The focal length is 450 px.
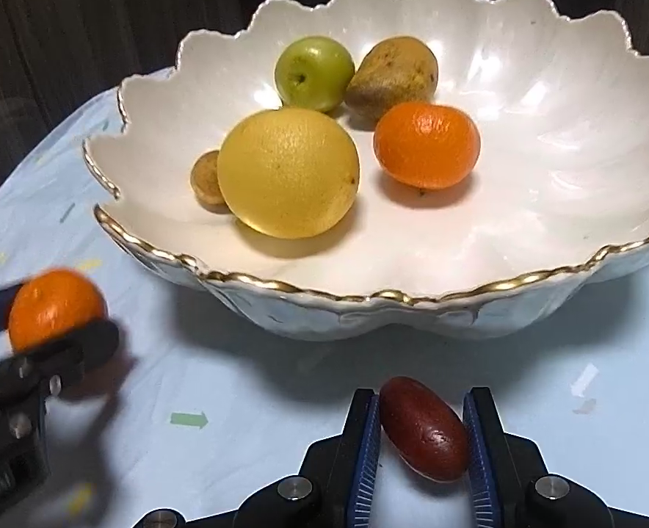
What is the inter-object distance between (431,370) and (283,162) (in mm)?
92

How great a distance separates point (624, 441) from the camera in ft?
0.375

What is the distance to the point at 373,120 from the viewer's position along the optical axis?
0.248 metres

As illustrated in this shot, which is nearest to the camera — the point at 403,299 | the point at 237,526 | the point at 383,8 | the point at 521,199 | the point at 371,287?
the point at 237,526

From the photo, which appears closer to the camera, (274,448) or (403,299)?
(403,299)

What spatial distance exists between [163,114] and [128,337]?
12.0 centimetres

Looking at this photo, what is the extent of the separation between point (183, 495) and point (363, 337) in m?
0.088

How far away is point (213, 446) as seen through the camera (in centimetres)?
14.6

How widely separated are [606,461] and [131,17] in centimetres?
67.9

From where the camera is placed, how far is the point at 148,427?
0.510 feet

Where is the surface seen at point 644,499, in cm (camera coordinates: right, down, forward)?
(9.5, 7.4, 9.9)

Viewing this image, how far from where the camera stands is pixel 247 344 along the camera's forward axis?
0.174 metres

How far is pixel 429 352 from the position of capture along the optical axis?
0.512 feet

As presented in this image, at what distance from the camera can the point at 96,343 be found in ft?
0.508

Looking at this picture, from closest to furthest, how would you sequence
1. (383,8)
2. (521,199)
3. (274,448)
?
(274,448) → (521,199) → (383,8)

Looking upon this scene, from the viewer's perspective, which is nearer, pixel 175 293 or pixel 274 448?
pixel 274 448

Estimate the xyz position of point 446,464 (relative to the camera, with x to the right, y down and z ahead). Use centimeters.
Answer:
(2.8, 4.9, 9.9)

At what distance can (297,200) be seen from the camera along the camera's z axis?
16.8 centimetres

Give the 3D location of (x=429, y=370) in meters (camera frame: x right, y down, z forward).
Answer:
(0.036, 0.037, 0.151)

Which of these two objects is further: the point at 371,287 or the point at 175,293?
the point at 175,293

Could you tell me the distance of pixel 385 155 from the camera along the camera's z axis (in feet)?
0.625

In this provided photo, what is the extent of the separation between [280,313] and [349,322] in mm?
18

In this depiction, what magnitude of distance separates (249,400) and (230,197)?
7.9 centimetres
